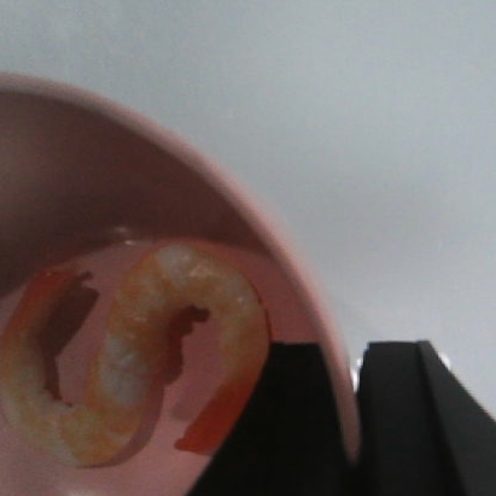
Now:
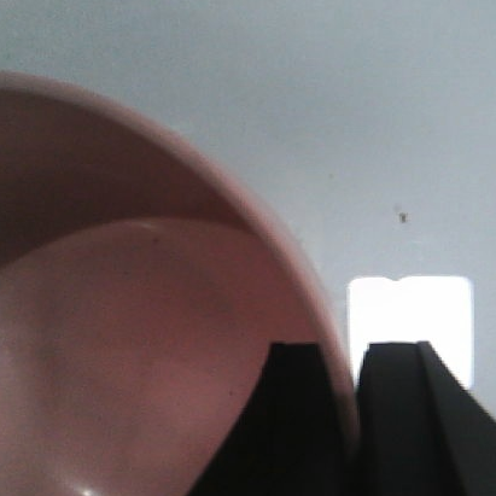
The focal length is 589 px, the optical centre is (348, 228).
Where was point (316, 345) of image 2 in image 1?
on the gripper
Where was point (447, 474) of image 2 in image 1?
on the gripper
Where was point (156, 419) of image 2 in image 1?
out of view
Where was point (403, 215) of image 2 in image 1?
hidden
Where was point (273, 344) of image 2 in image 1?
on the gripper
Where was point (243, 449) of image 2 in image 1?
on the gripper
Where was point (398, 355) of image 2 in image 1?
on the gripper
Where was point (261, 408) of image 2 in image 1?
on the gripper
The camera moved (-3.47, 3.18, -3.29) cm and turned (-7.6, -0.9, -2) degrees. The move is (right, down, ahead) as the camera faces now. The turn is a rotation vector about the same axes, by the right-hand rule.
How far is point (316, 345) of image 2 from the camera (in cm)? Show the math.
In image 1: it moves with the camera, so can't triangulate
Estimated depth: about 10.5 cm
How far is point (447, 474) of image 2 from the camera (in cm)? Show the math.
In image 1: it moves with the camera, so can't triangulate
Estimated depth: about 7.7 cm
